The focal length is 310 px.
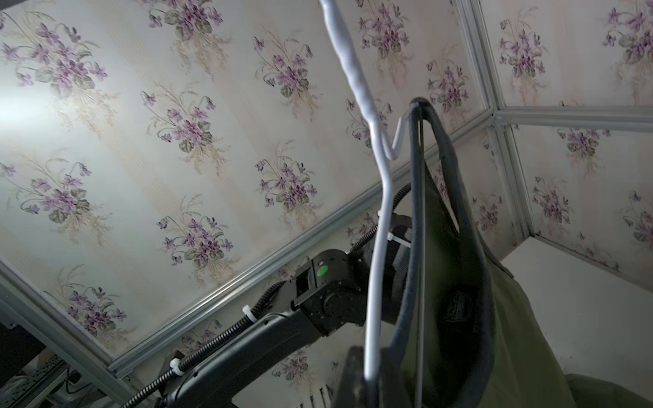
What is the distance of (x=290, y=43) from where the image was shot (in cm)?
61.4

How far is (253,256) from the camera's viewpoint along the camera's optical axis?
714 millimetres

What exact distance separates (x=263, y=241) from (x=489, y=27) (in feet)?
2.276

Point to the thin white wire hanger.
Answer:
[355, 78]

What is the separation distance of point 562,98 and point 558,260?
1.333ft

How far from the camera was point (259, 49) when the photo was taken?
0.605 meters

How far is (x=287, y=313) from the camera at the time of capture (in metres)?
0.345

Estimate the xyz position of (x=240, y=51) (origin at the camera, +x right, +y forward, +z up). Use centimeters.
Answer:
(-15.8, 59.9, 27.1)

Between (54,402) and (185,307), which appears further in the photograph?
(54,402)

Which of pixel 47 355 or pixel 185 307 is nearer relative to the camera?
pixel 185 307

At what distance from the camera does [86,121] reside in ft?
1.888

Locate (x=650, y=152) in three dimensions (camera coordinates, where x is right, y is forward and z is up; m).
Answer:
(0.599, 0.480, 0.089)

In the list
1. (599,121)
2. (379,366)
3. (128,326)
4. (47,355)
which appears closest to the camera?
(379,366)

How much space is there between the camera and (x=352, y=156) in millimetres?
711

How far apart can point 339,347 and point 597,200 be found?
0.724m

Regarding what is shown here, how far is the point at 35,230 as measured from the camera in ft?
1.977

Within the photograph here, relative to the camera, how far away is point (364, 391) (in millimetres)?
77

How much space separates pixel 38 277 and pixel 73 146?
0.759 feet
